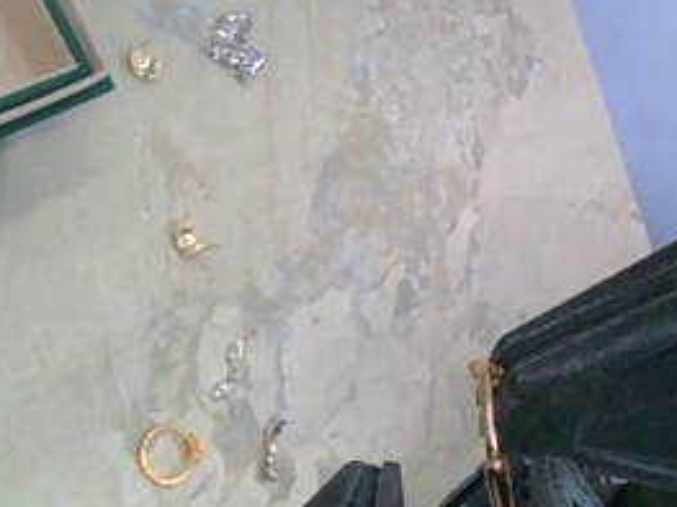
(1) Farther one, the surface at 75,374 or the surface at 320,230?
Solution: surface at 320,230
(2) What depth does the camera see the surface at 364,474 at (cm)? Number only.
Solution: 13.5
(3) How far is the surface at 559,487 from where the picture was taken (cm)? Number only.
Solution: 12.4
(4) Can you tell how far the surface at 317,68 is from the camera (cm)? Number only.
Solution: 52.3
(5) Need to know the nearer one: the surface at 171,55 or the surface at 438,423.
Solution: surface at 171,55
